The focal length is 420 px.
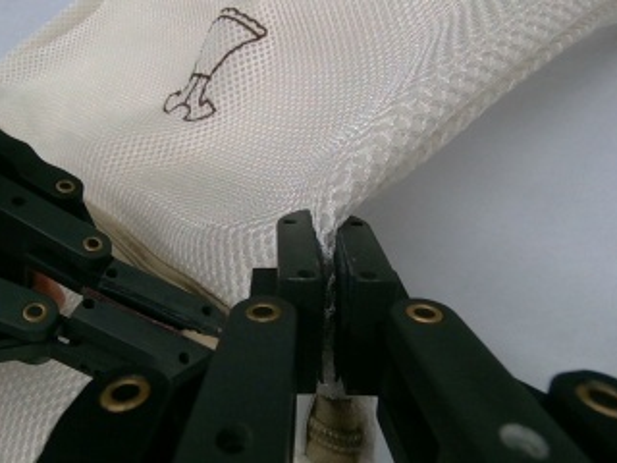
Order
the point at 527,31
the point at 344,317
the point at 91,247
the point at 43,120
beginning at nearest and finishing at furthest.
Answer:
the point at 344,317 → the point at 91,247 → the point at 527,31 → the point at 43,120

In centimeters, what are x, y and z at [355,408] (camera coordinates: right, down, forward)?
(0.9, 3.6, 8.5)

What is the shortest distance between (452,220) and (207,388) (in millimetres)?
139

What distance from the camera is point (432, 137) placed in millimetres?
125

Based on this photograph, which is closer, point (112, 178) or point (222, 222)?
point (222, 222)

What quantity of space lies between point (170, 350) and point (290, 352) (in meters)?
0.039

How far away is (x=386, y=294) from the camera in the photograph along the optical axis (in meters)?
0.078

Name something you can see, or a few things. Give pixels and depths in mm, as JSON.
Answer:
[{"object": "bag", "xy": [309, 107], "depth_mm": 217}]

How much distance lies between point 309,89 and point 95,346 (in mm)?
165

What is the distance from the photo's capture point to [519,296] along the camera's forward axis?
0.151 metres

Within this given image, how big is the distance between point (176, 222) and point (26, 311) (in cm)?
8.8

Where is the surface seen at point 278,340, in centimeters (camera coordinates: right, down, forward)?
(-0.5, 1.7, 6.4)

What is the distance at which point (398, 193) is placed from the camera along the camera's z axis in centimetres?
18.4

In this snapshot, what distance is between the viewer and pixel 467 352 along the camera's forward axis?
2.43 inches

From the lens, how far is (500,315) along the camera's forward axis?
5.84 inches

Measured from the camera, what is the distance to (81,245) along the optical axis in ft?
0.324

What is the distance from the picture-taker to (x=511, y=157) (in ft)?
0.598

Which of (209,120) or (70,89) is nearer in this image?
(209,120)
